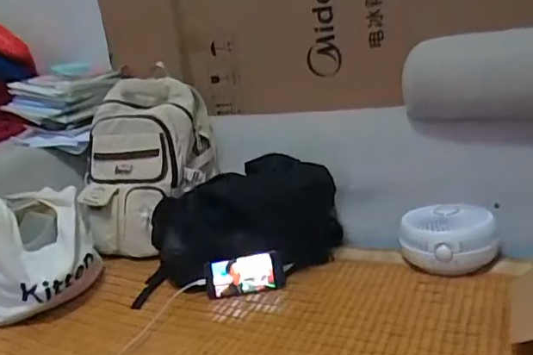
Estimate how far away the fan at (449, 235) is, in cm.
111.5
